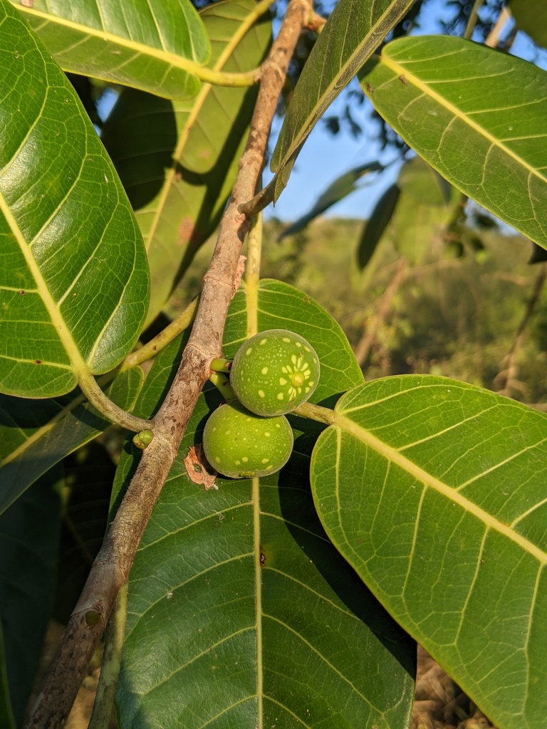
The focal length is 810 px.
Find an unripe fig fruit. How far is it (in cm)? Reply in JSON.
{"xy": [246, 442], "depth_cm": 16.9}
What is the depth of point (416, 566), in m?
0.17
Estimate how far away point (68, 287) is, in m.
0.17
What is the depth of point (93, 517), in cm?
24.3
